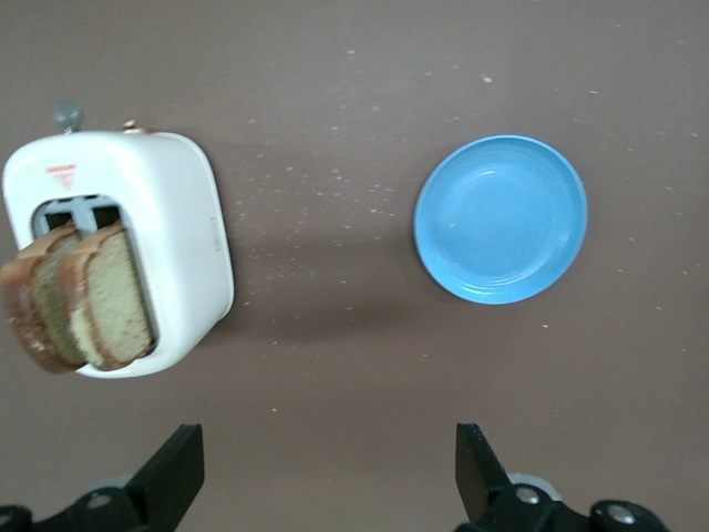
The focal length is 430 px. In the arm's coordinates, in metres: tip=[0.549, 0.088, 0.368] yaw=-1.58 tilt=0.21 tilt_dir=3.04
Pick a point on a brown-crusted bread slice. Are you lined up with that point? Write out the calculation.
Brown-crusted bread slice: at (28, 277)
Where the gripper would land: (355, 232)
Error right in the picture: about -0.227 m
Error up in the picture: about 0.018 m (as if seen from straight overhead; perspective puts the point's pixel below the landing spot)
Picture right, in the arm's axes = (cos(yaw), sin(yaw)) = (cos(-1.58), sin(-1.58)) = (-0.009, -1.000)
Picture up, in the arm's axes = (-sin(yaw), cos(yaw)) = (1.000, -0.009)
Move = error right * picture right + error up * picture up = -0.227 * (-0.009, -1.000) + 0.018 * (1.000, -0.009) = (0.020, 0.227) m
Goal = tip + move = (0.549, 0.088) + (0.020, 0.227) = (0.569, 0.315) m
Distance to move = sqrt(0.020^2 + 0.227^2) = 0.228 m
Lined up (within 0.02 m)? 0.228 >= 0.02, so no
